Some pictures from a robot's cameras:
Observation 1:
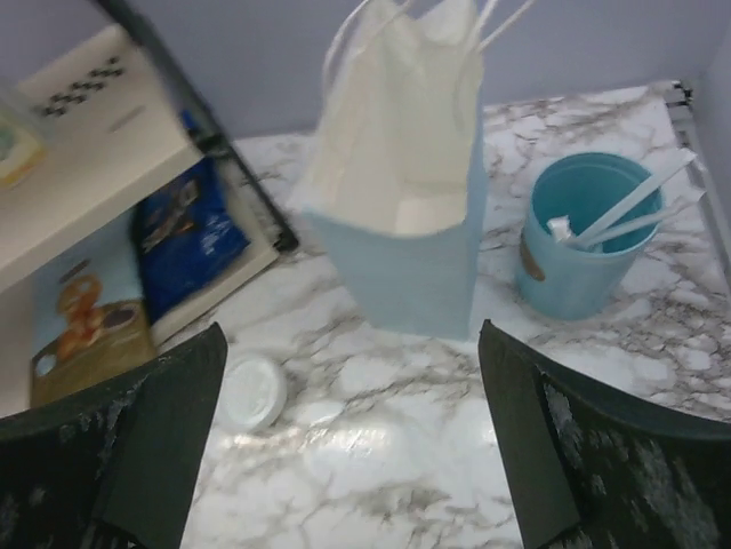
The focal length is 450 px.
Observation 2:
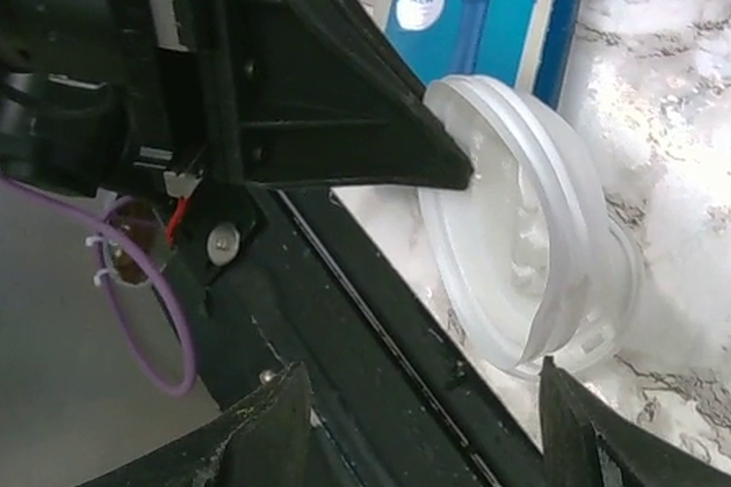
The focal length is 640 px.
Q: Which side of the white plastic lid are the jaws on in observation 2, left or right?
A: left
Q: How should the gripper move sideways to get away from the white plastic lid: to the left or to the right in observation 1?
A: right
